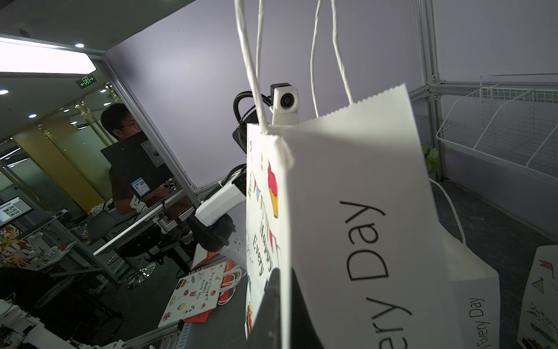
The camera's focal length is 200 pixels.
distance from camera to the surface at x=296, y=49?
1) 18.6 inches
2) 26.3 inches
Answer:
2) 26.3 inches
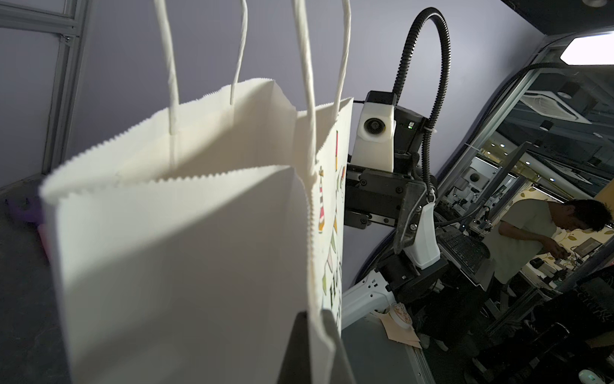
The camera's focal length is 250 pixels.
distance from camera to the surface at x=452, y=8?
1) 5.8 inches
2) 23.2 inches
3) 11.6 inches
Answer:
2) 23.2 inches
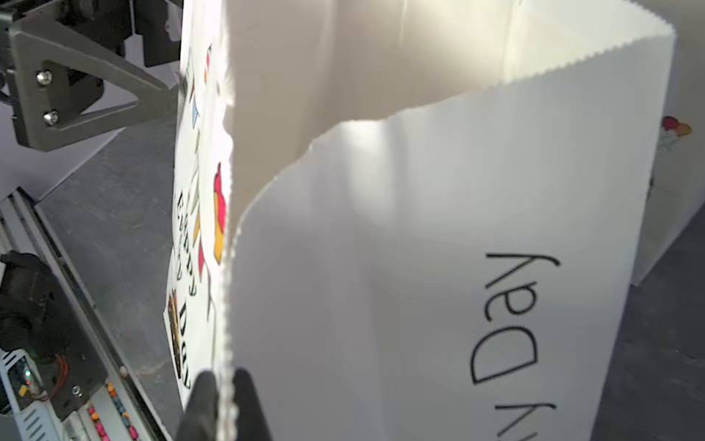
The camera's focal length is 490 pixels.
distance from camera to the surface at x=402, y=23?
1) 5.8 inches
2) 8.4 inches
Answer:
2) 8.4 inches
